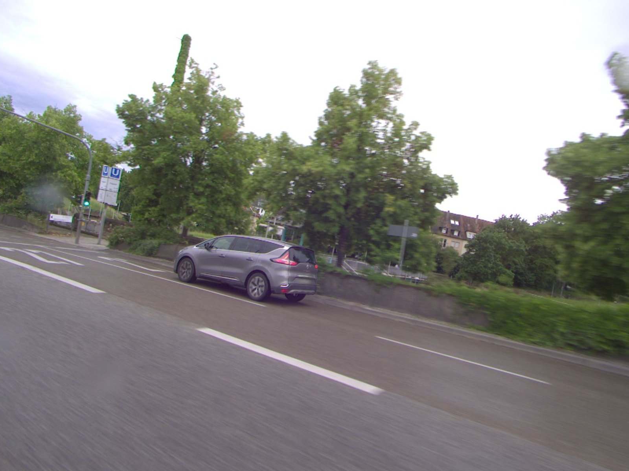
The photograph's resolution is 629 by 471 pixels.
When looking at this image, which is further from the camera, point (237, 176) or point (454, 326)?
point (237, 176)

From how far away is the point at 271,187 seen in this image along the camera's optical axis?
47.3 ft

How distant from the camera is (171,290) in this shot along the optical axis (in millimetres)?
9569

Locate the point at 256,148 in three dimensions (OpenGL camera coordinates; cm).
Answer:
(-283, 410, -1940)

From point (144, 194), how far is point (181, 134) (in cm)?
353

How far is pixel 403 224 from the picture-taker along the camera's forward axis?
14.7 metres

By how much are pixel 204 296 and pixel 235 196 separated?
34.3ft

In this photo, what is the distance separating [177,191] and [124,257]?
156 inches

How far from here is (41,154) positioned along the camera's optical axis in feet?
97.5

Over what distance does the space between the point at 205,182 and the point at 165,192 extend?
3375 mm

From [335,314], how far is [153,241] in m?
12.2

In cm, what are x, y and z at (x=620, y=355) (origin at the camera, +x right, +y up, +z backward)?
(697, -262, -847)

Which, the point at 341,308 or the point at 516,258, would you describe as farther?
the point at 516,258

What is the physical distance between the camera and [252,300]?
33.4 feet

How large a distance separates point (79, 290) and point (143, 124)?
11873mm

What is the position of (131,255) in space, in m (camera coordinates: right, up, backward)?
(-8.59, -0.92, -18.58)

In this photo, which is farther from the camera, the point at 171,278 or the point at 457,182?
the point at 457,182

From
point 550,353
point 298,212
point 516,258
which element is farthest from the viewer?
point 516,258

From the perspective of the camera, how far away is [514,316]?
967 cm

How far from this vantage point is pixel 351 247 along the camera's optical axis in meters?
16.9

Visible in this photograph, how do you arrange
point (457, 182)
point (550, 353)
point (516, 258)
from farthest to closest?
point (516, 258) > point (457, 182) > point (550, 353)

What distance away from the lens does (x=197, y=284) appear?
11.5m

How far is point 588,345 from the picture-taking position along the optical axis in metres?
8.74
